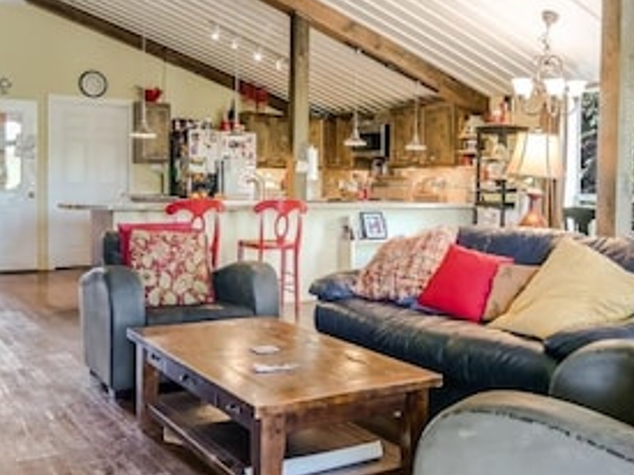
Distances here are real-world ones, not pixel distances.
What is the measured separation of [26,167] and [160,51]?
2215 millimetres

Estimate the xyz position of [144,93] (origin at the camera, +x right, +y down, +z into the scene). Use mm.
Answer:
(-2203, -1885, 10445)

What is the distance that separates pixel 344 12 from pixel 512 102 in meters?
2.13

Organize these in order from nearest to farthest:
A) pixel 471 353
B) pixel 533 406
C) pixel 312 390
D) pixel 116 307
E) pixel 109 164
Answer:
pixel 533 406
pixel 312 390
pixel 471 353
pixel 116 307
pixel 109 164

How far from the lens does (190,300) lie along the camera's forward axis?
4437mm

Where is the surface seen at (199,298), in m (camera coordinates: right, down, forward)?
(-0.63, 0.33, 4.47)

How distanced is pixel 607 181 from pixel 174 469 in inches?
118

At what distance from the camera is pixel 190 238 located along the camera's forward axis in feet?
15.0

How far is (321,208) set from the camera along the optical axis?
752 cm

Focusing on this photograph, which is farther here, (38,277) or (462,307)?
(38,277)

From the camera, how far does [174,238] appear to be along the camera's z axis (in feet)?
14.9

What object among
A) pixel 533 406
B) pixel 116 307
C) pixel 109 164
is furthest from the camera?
pixel 109 164

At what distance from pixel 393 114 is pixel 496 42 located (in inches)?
130

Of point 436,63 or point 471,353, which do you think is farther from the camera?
point 436,63

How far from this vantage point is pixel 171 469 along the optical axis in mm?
3225

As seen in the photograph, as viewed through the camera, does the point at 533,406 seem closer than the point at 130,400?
Yes

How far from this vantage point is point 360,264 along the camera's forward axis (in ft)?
25.4

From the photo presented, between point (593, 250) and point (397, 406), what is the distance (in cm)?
147

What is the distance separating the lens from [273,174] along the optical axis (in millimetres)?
11270

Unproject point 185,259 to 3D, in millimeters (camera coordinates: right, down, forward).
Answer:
(-709, 114, 4473)

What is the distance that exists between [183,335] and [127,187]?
24.2ft

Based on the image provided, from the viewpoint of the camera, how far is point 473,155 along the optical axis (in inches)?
355

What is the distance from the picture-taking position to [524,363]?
10.2 feet
